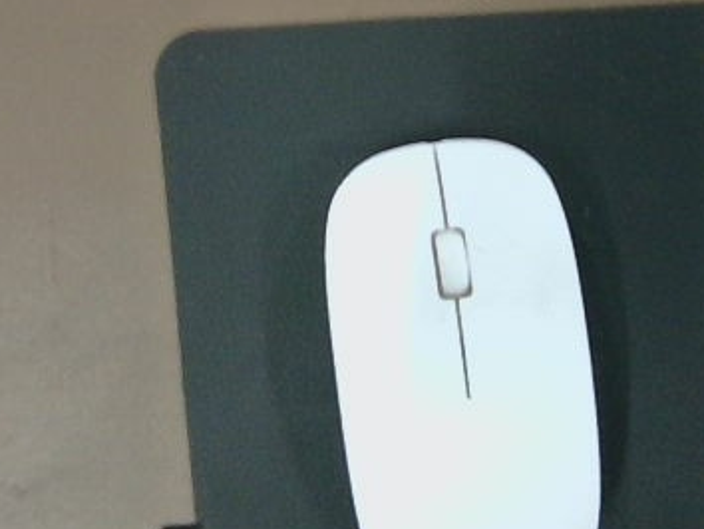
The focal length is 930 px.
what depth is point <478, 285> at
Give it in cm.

about 20.5 cm

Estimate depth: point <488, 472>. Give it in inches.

about 8.3 in

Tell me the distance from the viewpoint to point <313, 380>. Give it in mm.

about 230 mm

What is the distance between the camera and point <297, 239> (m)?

about 0.225 m

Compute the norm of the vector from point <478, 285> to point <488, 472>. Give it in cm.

about 4.3 cm

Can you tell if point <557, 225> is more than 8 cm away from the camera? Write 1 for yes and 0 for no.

1

